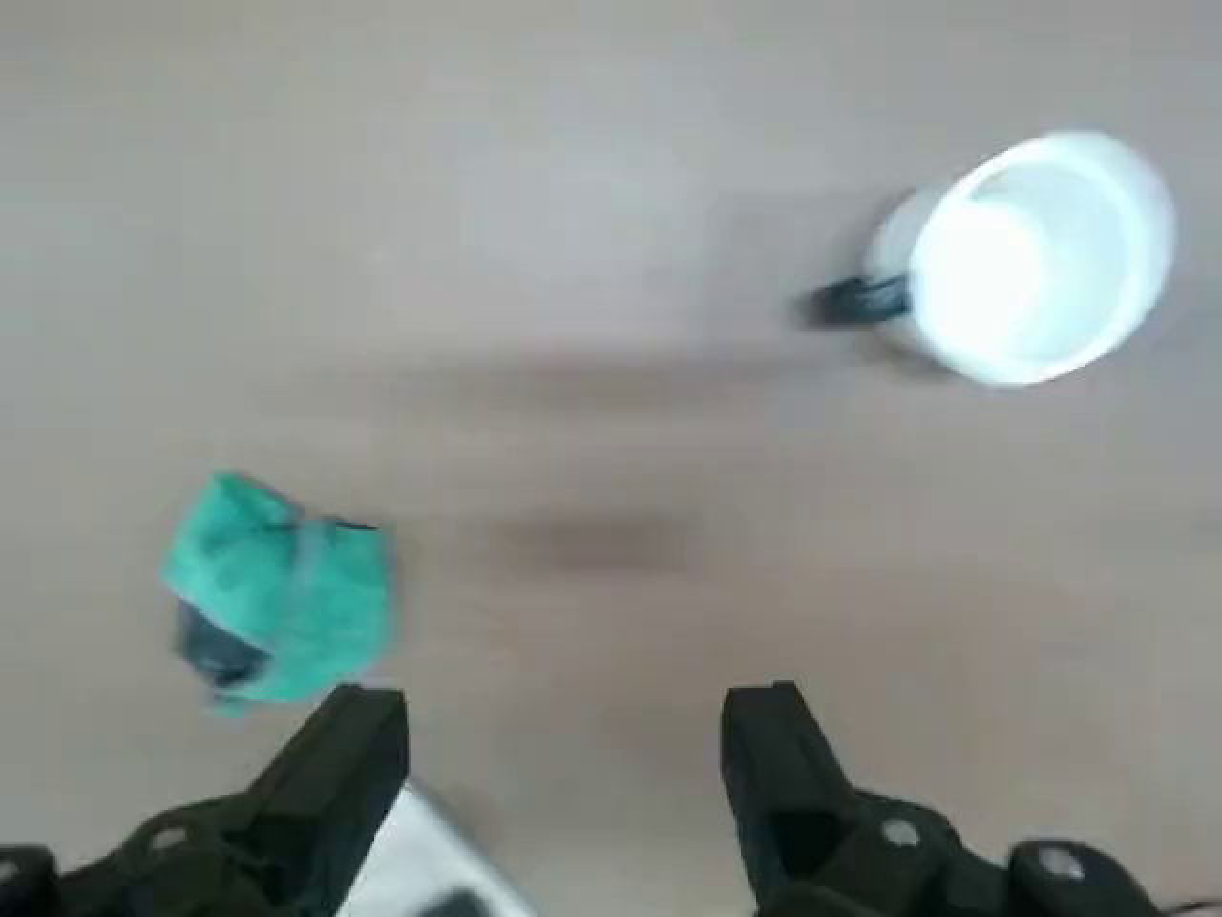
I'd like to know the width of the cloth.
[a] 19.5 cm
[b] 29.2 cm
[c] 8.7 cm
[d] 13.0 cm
[d] 13.0 cm
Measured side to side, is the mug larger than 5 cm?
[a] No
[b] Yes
[b] Yes
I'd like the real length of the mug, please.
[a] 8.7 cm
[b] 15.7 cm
[b] 15.7 cm
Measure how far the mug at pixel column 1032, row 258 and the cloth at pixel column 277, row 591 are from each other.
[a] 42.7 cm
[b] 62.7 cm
[a] 42.7 cm
